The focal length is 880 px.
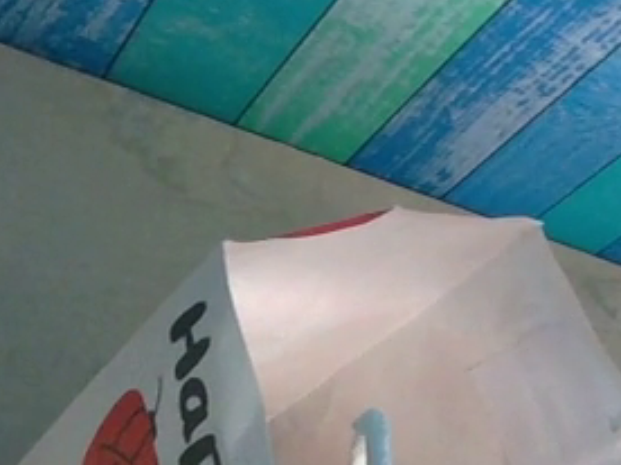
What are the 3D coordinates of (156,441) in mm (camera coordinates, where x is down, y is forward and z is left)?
(48, 204, 35)

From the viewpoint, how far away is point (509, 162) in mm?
682

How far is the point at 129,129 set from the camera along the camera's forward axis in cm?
54.5

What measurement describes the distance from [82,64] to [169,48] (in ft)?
0.185

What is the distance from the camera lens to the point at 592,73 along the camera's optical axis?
0.607m

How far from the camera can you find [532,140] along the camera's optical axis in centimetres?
66.4

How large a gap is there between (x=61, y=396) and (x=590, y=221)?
499 millimetres

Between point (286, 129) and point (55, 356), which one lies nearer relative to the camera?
point (55, 356)

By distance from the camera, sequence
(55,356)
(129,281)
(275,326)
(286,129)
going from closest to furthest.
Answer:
(275,326) → (55,356) → (129,281) → (286,129)

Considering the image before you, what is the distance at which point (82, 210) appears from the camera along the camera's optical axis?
1.624ft

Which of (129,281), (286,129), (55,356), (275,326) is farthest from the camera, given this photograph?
(286,129)

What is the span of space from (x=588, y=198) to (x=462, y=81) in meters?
0.195

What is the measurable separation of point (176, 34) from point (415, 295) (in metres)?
0.327

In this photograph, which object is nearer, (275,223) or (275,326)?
(275,326)

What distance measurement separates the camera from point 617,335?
0.729 m

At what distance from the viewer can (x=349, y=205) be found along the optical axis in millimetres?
622

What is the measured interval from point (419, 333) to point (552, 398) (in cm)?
5.6

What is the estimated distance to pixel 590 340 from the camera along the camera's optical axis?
248 millimetres

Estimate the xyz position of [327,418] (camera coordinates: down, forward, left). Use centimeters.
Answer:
(7.2, 34.1, -0.7)

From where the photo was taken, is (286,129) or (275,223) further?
(286,129)

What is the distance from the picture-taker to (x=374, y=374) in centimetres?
31.9

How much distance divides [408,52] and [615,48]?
0.472 ft

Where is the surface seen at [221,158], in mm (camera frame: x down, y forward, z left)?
(-48, 575, 56)
